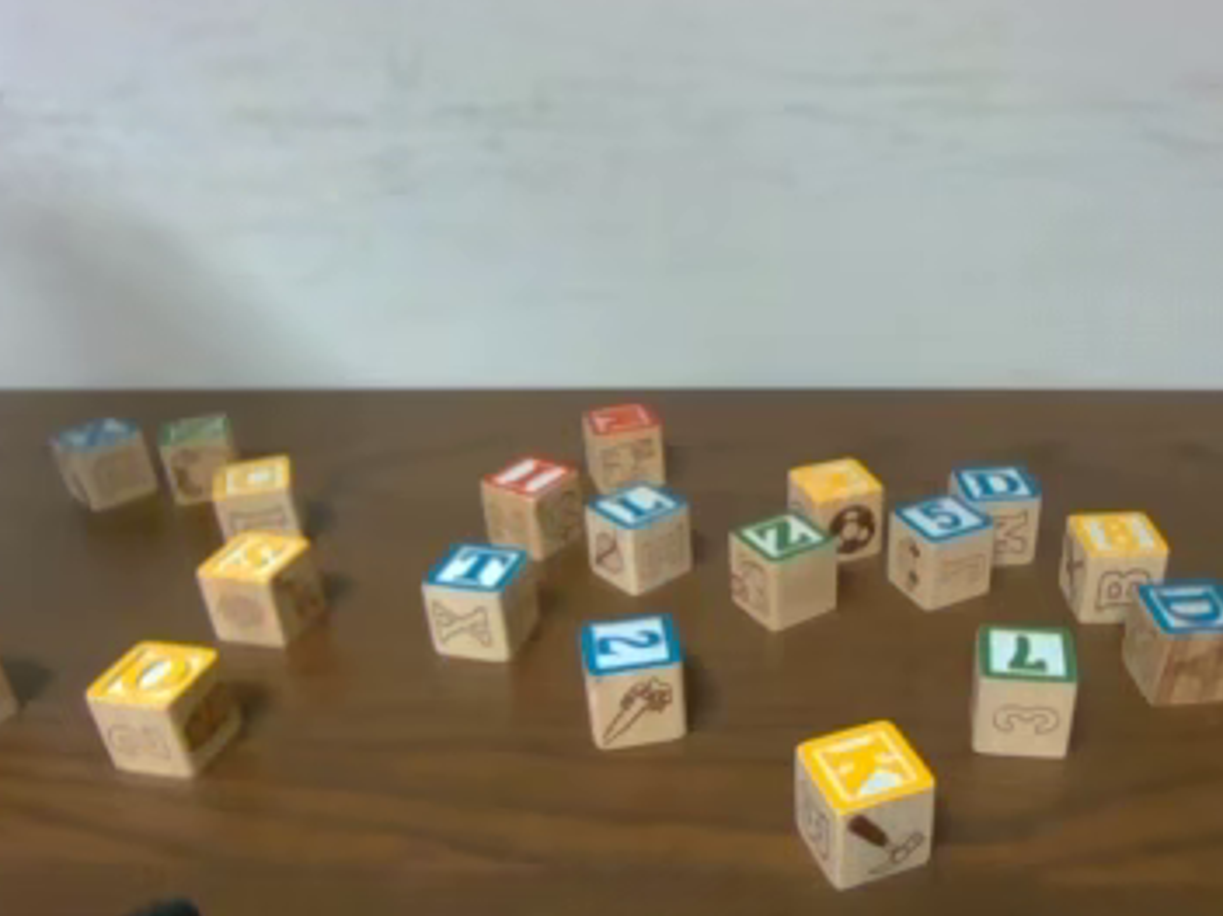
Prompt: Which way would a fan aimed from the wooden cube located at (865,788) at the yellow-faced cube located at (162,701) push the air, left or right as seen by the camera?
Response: Left

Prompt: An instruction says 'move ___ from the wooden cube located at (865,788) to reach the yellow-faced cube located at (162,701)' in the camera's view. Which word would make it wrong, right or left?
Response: Right

